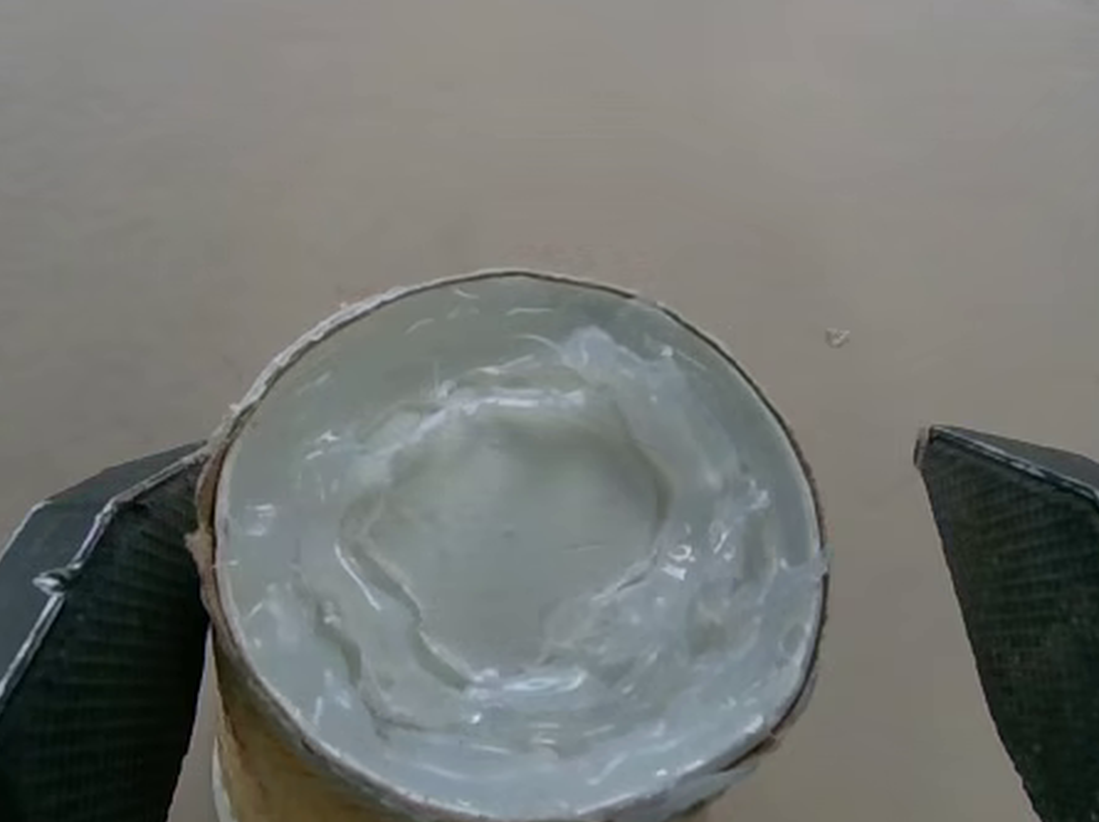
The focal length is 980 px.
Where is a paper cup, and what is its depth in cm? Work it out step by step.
Pixel: (514, 593)
Edge pixels: (208, 612), (826, 612)
Span in the image = 826 − 208 = 618 px
Real span ≈ 5.1 cm
Depth = focal length × real span / span in the image = 980 × 5.1 / 618 = 8.1 cm
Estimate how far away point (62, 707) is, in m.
0.07
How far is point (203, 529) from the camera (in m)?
0.08
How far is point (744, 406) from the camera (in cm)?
8.7
